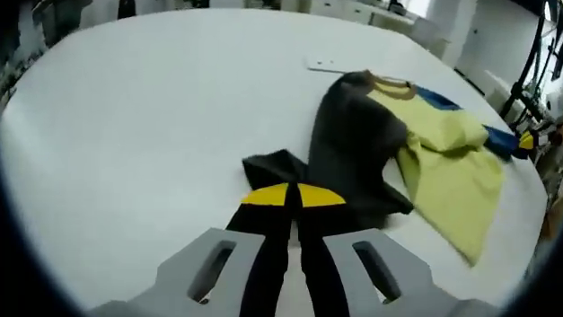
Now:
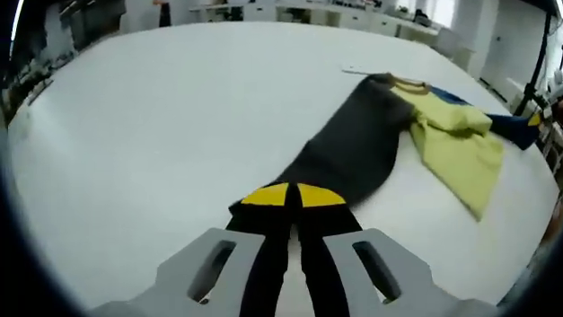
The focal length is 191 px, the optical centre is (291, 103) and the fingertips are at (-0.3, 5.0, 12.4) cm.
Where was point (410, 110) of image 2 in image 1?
[397, 124]
